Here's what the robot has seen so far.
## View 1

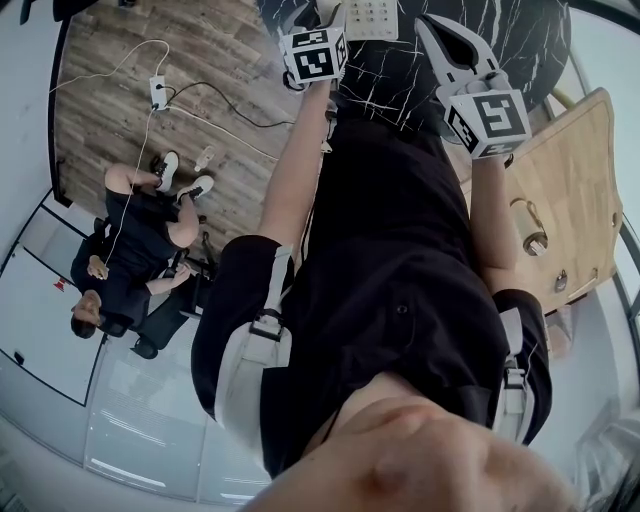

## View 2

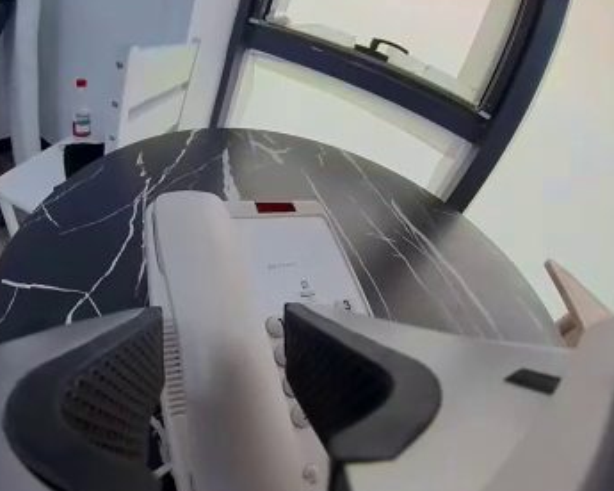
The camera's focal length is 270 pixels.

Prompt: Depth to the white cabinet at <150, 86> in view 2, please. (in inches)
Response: Roughly 14.5 inches

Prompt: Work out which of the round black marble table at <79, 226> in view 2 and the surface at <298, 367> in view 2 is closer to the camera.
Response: The surface at <298, 367> in view 2

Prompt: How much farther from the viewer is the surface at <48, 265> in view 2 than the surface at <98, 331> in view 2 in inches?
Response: Roughly 4.0 inches

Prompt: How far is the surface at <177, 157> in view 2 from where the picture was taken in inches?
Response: Roughly 13.7 inches

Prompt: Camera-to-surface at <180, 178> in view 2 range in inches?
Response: Roughly 12.5 inches

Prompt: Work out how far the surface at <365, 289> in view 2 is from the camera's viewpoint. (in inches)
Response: Roughly 12.9 inches

